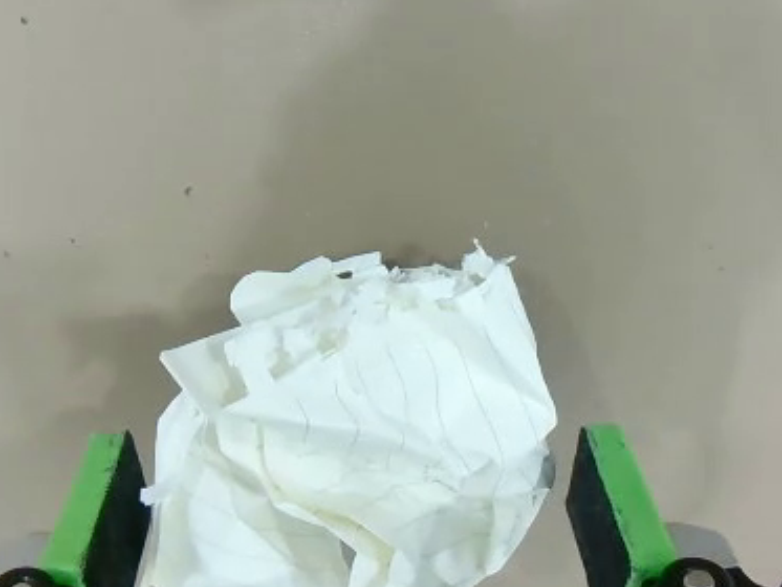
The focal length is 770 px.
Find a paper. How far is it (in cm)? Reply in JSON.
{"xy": [355, 468], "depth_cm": 11.6}
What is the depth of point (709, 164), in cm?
13.8
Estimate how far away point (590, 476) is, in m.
0.125
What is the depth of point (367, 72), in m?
0.129
